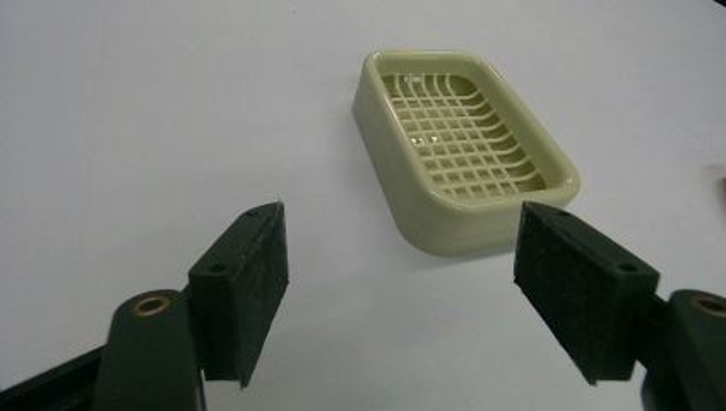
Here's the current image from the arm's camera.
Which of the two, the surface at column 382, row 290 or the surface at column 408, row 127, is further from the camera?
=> the surface at column 408, row 127
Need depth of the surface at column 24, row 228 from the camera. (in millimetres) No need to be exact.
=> 152mm
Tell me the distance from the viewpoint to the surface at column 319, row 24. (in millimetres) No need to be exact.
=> 292mm
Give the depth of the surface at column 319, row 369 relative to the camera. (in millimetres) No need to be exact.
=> 137mm
